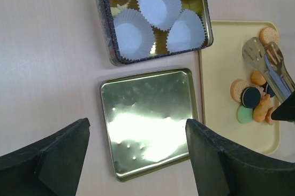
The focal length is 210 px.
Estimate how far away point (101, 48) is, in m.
0.333
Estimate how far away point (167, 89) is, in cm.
38.4
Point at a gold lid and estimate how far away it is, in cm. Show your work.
Location: (150, 121)
Edge pixels: (144, 74), (160, 168)
Span in pixels = sqrt((160 - 144)^2 + (168 - 74)^2) = 95 px
Actual span ≈ 17.6 cm
Depth = focal length * actual span / span in pixels = 210 * 17.6 / 95 = 38.9 cm
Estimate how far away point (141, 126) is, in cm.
36.9
